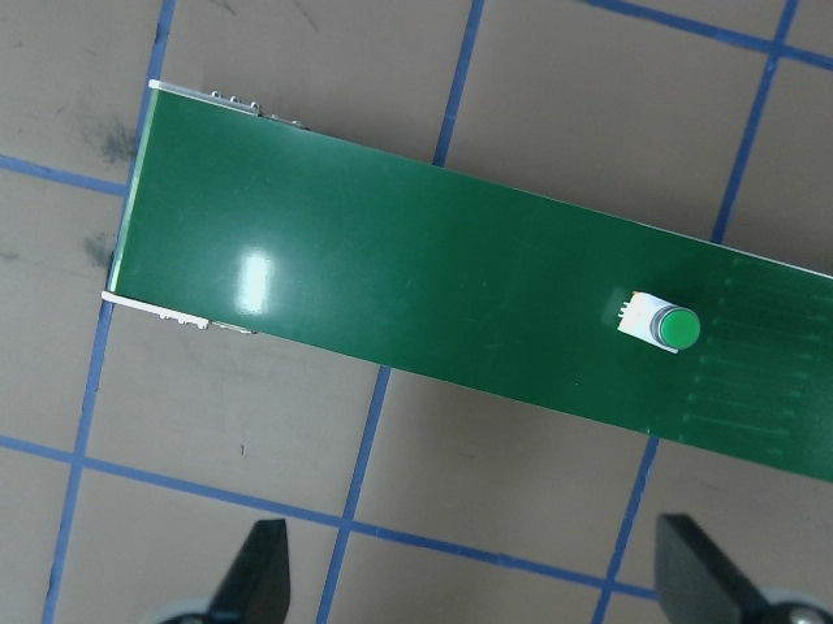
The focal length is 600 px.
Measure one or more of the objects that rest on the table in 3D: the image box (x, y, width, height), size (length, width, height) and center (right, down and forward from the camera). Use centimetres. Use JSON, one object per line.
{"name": "white bottle with green cap", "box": [618, 291, 82, 63], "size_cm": [3.2, 3.1, 6.3], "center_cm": [16.1, 0.6, 40.4]}

